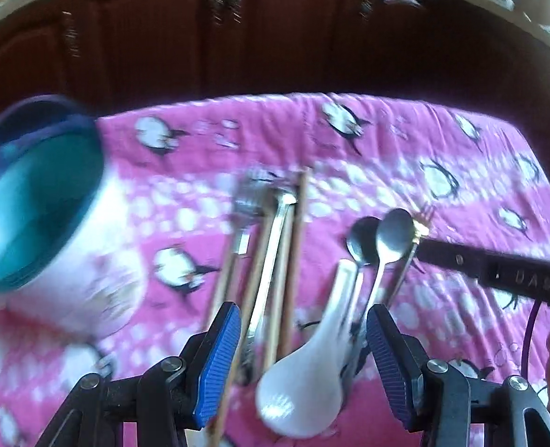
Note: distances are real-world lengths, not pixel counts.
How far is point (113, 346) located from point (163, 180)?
0.156m

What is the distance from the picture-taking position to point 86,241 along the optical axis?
118 mm

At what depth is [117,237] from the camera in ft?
0.487

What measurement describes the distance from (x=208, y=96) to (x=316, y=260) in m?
0.751

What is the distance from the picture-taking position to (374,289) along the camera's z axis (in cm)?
21.6

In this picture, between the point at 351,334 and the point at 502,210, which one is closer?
the point at 351,334

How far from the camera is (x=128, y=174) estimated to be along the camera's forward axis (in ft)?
0.836

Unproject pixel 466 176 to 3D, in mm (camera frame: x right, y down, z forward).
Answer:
(236, -63, 300)

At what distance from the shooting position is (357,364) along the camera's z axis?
17.9cm

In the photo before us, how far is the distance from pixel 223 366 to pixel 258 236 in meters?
0.153

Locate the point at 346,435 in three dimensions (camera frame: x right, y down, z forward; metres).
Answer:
(0.044, 0.137, 0.147)

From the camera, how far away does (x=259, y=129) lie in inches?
10.81

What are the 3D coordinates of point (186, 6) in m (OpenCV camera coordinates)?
(-0.241, -0.557, 0.563)

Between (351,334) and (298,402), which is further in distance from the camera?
(351,334)

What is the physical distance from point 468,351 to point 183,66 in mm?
866

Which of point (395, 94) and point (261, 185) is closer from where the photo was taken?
point (261, 185)

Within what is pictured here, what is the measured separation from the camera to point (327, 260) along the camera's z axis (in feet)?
0.758

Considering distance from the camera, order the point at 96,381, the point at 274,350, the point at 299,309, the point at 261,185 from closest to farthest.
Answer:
the point at 96,381 → the point at 274,350 → the point at 299,309 → the point at 261,185

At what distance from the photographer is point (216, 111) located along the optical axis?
0.268 metres

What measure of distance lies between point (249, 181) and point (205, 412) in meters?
0.224

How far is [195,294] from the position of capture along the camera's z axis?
0.678 feet

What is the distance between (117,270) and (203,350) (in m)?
0.101

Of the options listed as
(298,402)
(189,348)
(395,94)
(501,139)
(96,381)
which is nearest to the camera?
(96,381)
